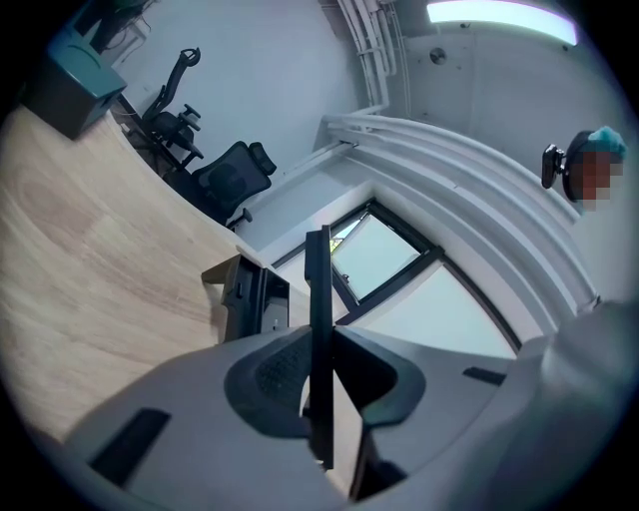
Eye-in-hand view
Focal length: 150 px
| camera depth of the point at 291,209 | 5 ft |
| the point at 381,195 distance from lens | 5 ft |
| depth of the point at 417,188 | 4 ft |
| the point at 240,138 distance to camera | 5 ft |
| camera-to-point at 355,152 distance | 5 ft |
